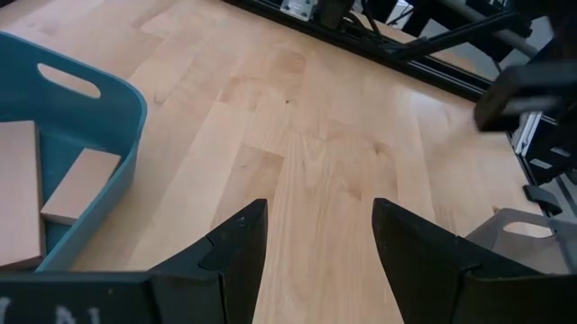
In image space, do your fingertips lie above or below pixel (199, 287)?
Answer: above
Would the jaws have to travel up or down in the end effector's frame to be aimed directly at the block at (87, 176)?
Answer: down
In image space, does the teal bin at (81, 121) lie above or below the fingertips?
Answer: above
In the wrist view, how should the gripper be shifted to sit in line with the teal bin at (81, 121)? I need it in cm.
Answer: left: 18.4, up: 0.8
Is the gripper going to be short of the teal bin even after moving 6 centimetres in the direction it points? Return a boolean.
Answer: true
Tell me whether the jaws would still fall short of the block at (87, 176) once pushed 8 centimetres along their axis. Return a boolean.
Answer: true
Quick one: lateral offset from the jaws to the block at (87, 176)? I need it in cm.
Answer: left: 16.9
